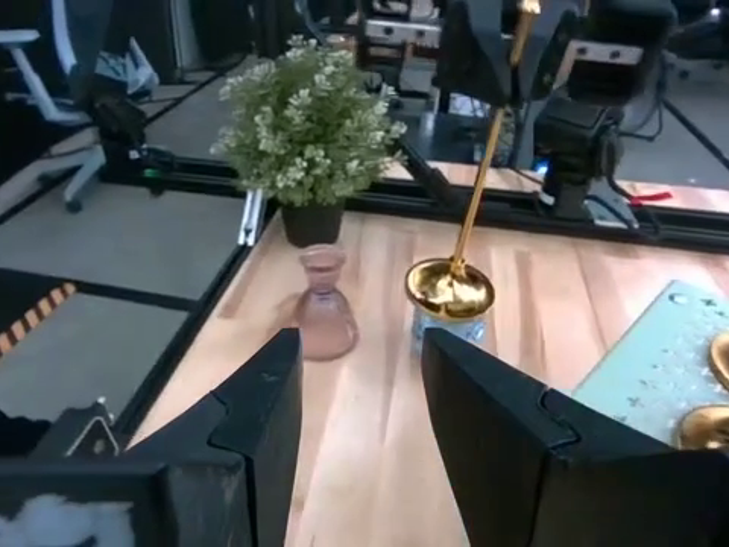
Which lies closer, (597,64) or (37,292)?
(597,64)

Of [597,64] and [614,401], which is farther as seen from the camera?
[597,64]

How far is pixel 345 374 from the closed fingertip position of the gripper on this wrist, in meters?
0.324

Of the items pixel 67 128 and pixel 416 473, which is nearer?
pixel 416 473

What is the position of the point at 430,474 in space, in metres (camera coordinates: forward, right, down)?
(0.356, 0.046, 0.143)

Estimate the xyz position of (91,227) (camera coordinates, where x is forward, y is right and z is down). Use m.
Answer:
(2.139, -1.235, -0.209)

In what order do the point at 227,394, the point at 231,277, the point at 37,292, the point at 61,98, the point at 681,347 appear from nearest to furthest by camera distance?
the point at 227,394, the point at 681,347, the point at 231,277, the point at 37,292, the point at 61,98

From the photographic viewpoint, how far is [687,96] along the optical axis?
391.7cm

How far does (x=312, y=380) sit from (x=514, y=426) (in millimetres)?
364

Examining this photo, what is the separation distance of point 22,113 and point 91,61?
7.556 feet

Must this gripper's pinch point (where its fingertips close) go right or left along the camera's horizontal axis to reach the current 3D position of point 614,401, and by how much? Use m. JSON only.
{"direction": "right", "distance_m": 0.116}

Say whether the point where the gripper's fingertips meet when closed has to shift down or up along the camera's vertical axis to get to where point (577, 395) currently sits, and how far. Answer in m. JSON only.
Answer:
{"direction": "down", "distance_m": 0.041}

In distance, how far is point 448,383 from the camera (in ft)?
0.300

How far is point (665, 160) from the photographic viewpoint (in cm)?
295.9

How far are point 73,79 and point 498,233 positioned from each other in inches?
22.42

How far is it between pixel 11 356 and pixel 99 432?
154.1 centimetres

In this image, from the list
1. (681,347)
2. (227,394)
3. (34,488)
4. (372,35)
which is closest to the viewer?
(34,488)

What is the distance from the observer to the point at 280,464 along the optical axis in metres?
0.078

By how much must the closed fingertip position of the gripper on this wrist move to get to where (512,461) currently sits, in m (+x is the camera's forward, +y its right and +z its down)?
(-0.040, 0.018, 0.008)

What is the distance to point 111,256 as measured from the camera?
1965mm

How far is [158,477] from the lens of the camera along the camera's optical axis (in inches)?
1.33

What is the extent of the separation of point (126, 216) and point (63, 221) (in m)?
0.287

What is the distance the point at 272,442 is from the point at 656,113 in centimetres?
394.7

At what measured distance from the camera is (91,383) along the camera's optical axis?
4.724 feet

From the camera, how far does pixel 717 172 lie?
2.850 meters

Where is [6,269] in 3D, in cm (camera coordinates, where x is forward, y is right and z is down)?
(186.0, -143.3, -1.5)

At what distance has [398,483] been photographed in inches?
13.72
